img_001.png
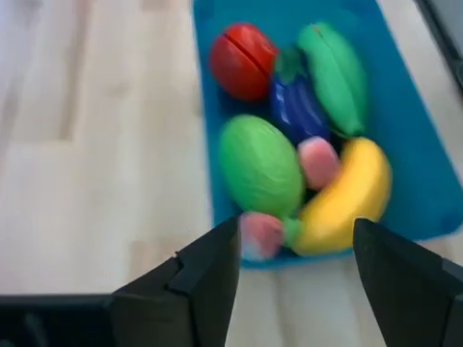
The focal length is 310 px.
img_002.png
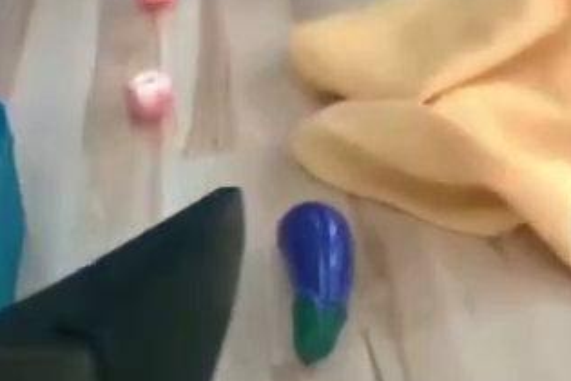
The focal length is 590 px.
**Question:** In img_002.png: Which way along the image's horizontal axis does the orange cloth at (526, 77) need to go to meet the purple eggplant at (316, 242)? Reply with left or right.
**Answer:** left

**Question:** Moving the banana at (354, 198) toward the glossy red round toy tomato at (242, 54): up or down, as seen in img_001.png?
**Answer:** up

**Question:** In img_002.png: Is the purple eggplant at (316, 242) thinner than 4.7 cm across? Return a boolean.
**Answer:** True

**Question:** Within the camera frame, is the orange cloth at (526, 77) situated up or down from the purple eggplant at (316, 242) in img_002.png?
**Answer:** up

